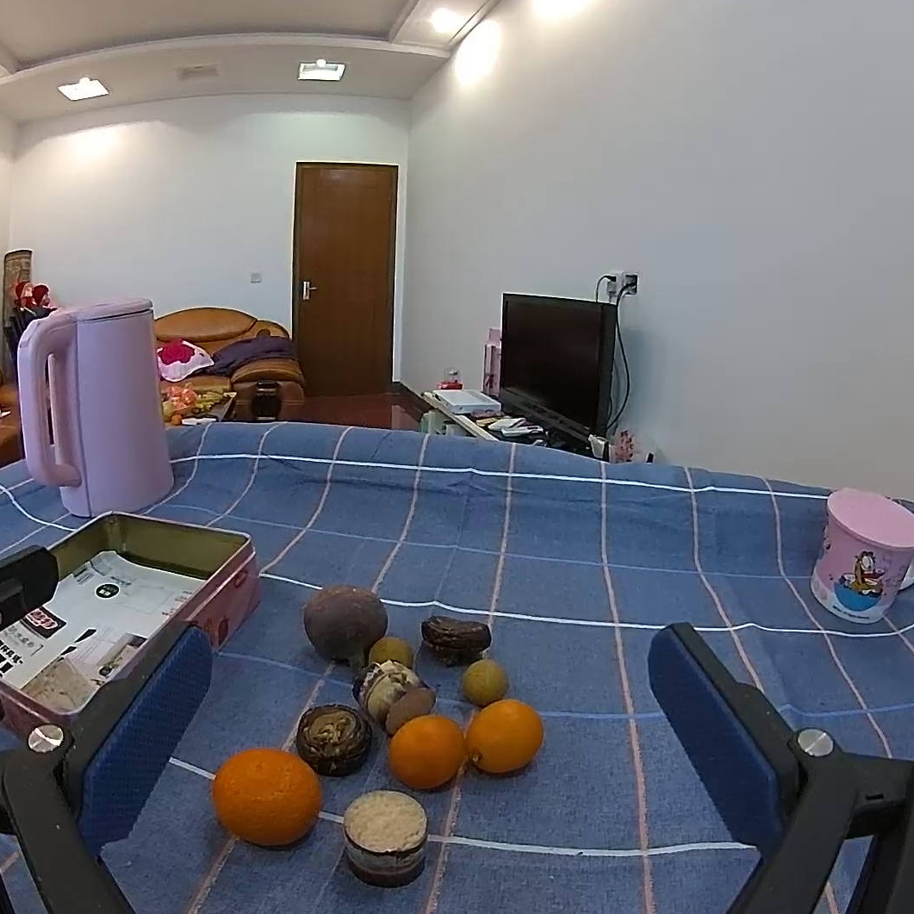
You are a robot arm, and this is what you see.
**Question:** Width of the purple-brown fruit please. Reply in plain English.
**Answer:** Probably around 0.049 m.

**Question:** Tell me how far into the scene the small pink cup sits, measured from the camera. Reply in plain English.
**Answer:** Somewhere near 0.297 m.

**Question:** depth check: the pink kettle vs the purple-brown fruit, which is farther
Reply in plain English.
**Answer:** I'd go with the pink kettle.

